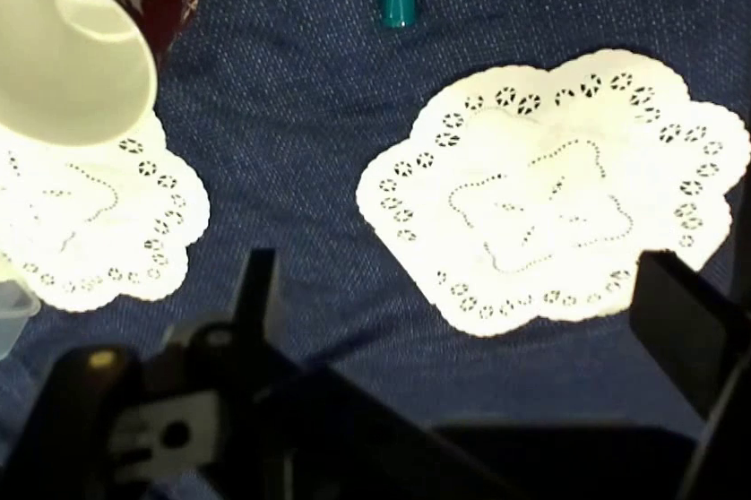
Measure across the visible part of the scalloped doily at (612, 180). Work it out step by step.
True span ≈ 24.3 cm
Edge pixels: (370, 223), (749, 157)
Apparent span = √((749 − 370)² + (223 − 157)²) = 385 px
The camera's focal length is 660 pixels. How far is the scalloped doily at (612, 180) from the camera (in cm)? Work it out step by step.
Distance = focal length × true span / apparent span = 660 × 24.3 / 385 = 41.7 cm
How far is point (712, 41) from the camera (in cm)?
35.6
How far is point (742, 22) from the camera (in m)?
0.350
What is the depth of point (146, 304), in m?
0.540
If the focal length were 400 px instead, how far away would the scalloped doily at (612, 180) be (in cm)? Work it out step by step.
Distance = focal length × true span / apparent span = 400 × 24.3 / 385 = 25.2 cm
